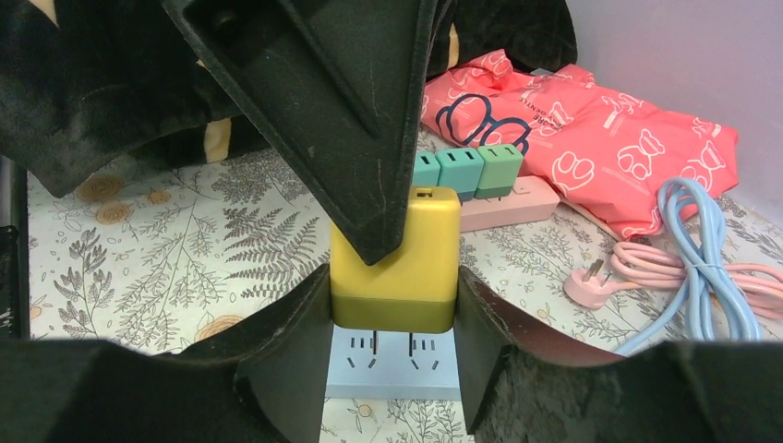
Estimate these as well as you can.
- Please estimate how far the flowered table cover seen at (153, 272) lies ahead of the gripper tips along its pointing axis. In centimetres, please.
- The flowered table cover seen at (153, 272) is 9.4 cm ahead.
- Please estimate how far the pink power strip seen at (528, 205) lies ahead of the gripper tips along its pointing axis. In centimetres, please.
- The pink power strip seen at (528, 205) is 18.6 cm ahead.
- How far is the flowered table cover seen at (153, 272) laterally from where the fingertips are, in centimetres?
- Around 19.4 cm to the left.
- Which direction and how far sideways to align the fingertips with the pink power strip seen at (528, 205), in centimetres?
- 13.2 cm to the right, approximately.
- Do you know how far the fingertips are from the yellow plug seen at (392, 295), in centimetres?
- The fingertips are 2.6 cm from the yellow plug seen at (392, 295).
